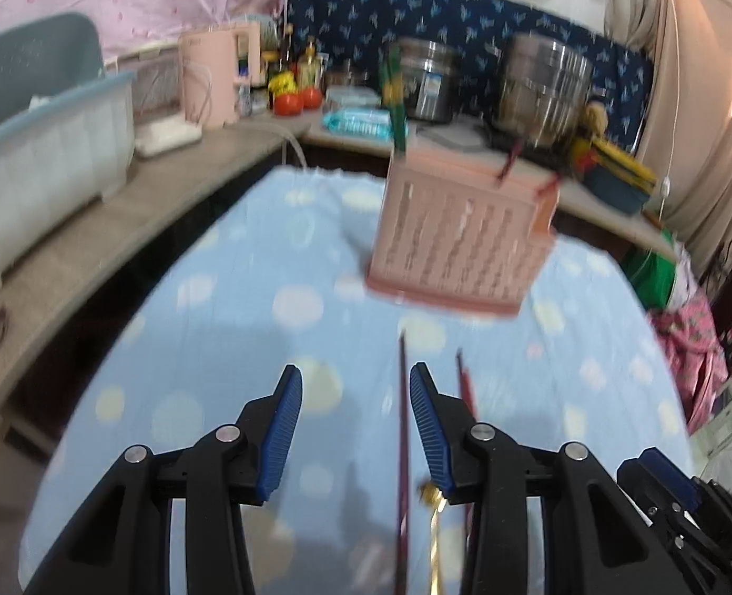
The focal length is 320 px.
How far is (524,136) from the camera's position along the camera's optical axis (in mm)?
738

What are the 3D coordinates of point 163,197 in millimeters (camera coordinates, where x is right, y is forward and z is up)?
(-271, 356, 133)

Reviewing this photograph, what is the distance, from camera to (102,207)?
0.326 meters

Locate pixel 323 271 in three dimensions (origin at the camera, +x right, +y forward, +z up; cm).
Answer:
(-4.6, 35.1, 2.9)

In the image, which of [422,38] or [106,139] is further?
[422,38]

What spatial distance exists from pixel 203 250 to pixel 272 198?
5.76 inches

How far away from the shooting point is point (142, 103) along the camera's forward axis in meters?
0.510

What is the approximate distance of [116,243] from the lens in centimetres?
27.8

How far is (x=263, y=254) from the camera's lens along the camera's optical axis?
1.165 ft

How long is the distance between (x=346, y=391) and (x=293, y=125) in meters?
0.610

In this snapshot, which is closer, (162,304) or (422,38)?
(162,304)

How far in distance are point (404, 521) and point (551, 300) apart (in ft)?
1.090

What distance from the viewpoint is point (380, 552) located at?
168mm

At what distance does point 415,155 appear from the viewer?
29.5 cm

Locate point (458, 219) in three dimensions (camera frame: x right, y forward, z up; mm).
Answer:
(83, 273, 68)

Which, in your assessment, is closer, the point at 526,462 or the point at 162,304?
the point at 526,462

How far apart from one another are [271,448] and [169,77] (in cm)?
82.7

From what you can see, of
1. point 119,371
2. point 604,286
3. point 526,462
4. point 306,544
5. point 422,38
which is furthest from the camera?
point 422,38

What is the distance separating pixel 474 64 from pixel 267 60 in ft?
2.401

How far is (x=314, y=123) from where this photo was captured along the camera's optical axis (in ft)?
2.409

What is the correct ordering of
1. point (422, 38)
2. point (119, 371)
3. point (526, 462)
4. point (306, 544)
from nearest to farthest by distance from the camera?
point (526, 462), point (306, 544), point (119, 371), point (422, 38)

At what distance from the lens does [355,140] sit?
2.185ft

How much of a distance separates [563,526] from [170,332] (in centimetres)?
31.3
